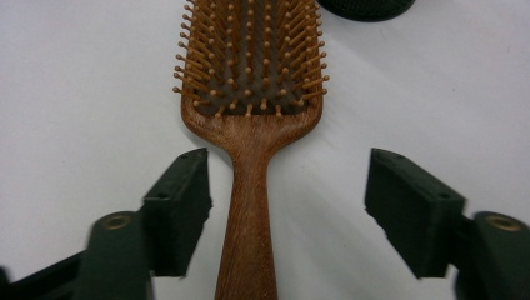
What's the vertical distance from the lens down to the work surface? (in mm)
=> 151
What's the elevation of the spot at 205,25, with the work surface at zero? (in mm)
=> 26
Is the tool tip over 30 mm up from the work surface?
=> Yes
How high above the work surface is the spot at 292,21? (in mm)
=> 28
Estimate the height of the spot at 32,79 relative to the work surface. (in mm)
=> 0
